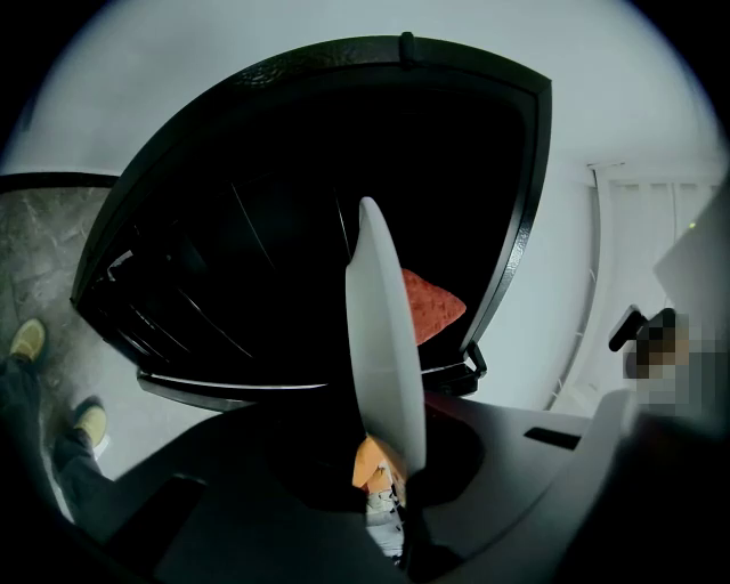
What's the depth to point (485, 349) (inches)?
Approximately 28.0 in.
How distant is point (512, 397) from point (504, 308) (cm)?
Roughly 64.2 cm.
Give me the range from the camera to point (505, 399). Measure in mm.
Somewhere near 770 mm.
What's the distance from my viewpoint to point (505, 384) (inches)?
About 29.3 in from the camera.
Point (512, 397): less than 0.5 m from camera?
No.
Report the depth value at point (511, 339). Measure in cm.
Somewhere near 67.8 cm.
